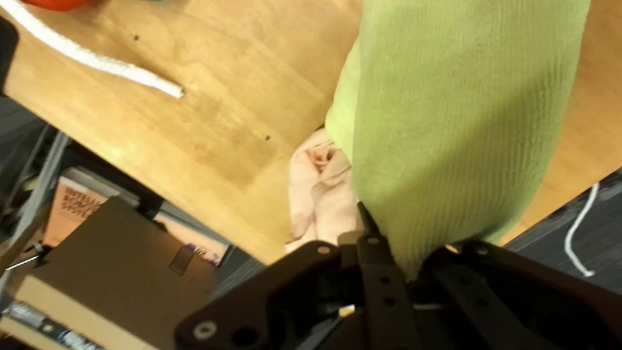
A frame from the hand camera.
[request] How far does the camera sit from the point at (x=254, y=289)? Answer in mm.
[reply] 100mm.
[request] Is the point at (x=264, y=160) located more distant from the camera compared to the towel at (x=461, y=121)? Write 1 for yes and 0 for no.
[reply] 1
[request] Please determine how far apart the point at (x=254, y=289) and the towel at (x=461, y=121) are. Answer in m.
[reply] 0.094m.
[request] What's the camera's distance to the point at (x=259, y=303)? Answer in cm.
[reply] 9.5cm.
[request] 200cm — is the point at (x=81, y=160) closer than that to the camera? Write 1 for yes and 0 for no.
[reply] 1
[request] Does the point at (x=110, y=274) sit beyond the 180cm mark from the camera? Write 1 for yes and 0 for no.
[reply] 0
